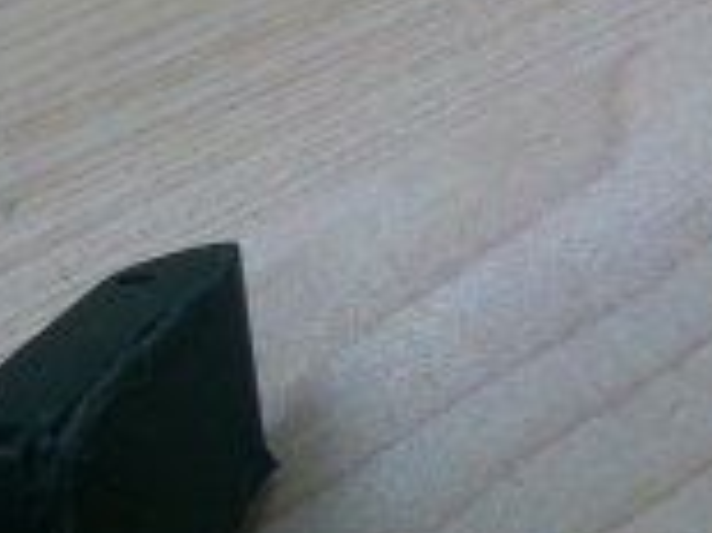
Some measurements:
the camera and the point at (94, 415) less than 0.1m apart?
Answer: yes
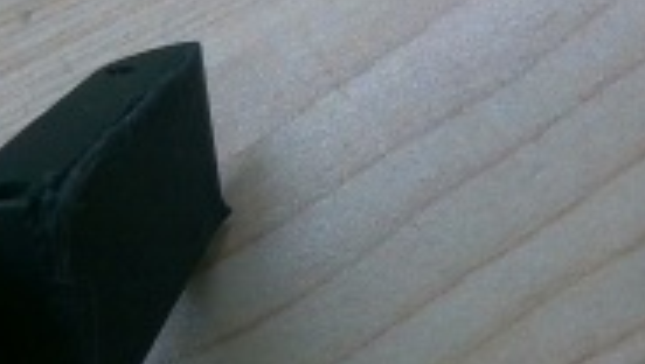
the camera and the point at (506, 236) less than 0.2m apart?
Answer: yes
